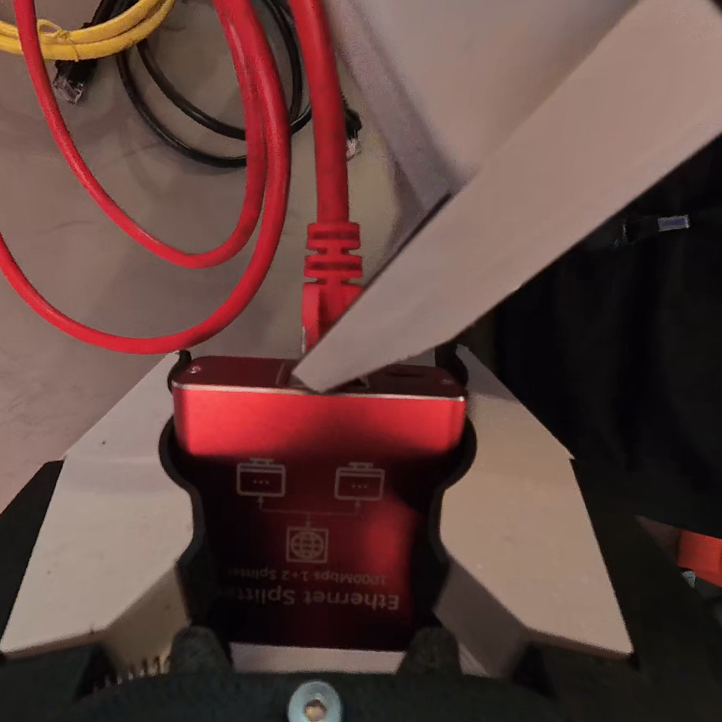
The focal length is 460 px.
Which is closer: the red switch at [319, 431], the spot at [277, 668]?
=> the red switch at [319, 431]
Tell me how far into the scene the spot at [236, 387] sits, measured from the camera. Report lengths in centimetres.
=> 8.5cm
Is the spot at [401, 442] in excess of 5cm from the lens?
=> yes
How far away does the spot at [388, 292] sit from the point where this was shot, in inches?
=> 2.7in
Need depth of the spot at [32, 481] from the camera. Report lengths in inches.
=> 3.0in
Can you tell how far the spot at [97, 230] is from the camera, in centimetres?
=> 25.5cm
